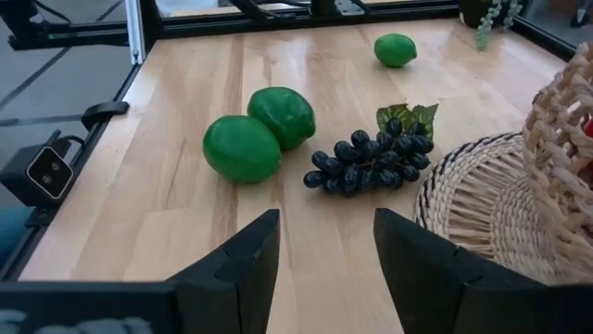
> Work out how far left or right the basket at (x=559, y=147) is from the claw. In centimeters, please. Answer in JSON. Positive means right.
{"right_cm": 15.6}
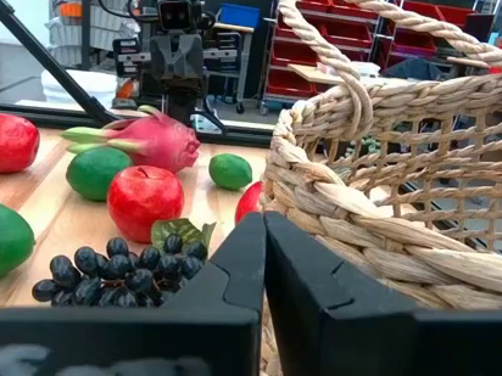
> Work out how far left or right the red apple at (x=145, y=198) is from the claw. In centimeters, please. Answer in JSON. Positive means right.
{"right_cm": -8.7}
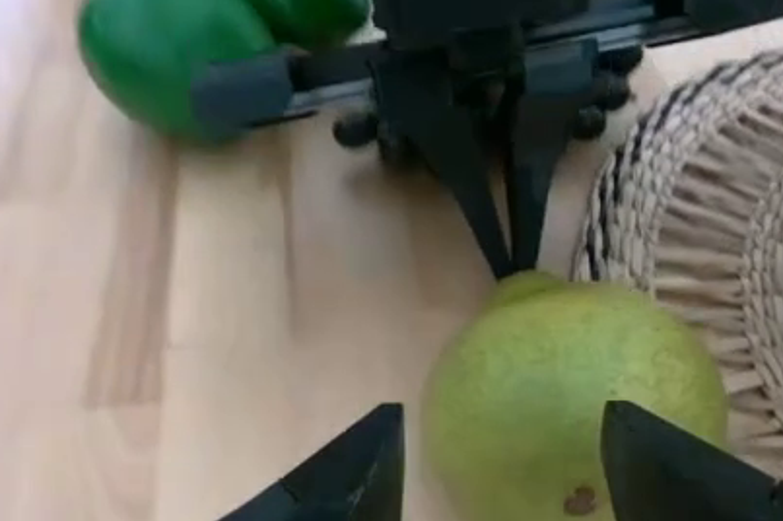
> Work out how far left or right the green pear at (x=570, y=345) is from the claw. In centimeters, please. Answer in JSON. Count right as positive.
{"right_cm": 2.3}
